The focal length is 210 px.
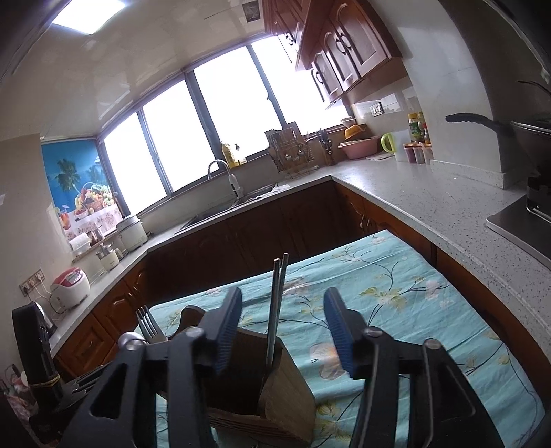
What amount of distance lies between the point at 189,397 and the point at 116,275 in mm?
1361

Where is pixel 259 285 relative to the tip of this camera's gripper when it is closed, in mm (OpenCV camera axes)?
(-47, 76, 344)

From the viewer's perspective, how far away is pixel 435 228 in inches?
12.15

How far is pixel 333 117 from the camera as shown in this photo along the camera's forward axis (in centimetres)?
157.1

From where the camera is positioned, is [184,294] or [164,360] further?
[184,294]

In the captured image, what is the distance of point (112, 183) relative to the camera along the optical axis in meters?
1.714

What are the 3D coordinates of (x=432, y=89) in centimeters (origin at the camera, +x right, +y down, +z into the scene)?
(46.6, -44.8, 39.8)

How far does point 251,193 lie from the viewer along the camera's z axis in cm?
149.2

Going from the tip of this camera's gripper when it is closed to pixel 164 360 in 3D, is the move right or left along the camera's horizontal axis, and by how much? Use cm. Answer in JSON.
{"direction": "left", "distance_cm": 4.5}

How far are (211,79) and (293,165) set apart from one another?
1.144m

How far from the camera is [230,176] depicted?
1532 millimetres

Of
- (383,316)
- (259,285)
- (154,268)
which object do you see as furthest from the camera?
(154,268)

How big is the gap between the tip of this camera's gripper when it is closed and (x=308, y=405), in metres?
0.142

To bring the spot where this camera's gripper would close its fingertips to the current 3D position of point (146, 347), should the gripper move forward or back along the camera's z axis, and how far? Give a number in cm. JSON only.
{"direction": "back", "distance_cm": 6.1}

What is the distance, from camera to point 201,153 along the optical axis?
5.569 ft

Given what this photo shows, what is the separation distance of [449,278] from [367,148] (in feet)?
3.916

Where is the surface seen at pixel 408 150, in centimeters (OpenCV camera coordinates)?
(56.3, -37.4, 74.4)

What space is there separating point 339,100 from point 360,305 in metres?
1.374

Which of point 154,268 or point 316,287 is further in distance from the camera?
point 154,268

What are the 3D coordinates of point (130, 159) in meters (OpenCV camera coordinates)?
(-1.533, -0.792, 1.683)

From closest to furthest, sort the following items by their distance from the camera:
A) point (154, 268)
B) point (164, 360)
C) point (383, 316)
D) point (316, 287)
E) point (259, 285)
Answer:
1. point (164, 360)
2. point (383, 316)
3. point (316, 287)
4. point (259, 285)
5. point (154, 268)

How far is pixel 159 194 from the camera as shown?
72.09 inches

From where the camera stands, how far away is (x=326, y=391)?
197mm

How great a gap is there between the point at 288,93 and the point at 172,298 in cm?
191.0

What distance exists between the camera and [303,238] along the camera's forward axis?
123.6 cm

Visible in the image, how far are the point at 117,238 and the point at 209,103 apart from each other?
142.9 cm

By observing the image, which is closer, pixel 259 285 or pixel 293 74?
pixel 259 285
